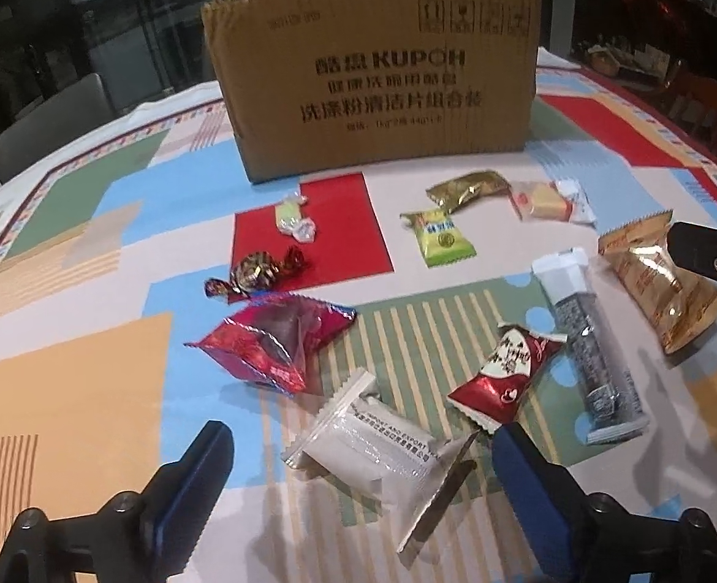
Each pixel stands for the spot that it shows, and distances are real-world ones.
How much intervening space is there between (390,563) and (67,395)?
20.8 cm

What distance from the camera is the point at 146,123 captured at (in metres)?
0.493

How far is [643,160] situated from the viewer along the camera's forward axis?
28.7 centimetres

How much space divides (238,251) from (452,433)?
17.1 cm

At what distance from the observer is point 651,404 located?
13.9cm

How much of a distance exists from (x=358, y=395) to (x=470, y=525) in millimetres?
69

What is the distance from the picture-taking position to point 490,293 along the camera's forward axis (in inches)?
7.62

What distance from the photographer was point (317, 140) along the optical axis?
0.266 meters

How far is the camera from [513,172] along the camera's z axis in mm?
269

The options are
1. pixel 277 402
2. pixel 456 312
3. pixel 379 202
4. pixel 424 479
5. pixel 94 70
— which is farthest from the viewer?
pixel 94 70

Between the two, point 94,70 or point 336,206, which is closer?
point 336,206

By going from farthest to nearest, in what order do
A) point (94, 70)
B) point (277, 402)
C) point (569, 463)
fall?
point (94, 70), point (277, 402), point (569, 463)

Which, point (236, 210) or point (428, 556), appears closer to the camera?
point (428, 556)

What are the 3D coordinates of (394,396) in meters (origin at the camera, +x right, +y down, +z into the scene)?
(0.016, 0.046, 0.161)

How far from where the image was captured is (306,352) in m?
0.168

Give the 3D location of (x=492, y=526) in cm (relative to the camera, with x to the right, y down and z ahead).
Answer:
(5.2, 9.0, 11.9)

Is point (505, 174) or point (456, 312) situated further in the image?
point (505, 174)

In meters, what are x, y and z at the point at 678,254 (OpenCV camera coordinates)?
(0.132, -0.019, 0.114)

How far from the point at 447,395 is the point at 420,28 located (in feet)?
0.741

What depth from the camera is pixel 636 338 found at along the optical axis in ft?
0.538

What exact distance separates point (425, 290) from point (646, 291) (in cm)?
12.9

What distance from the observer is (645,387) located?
5.72 inches

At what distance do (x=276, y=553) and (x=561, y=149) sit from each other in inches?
14.33
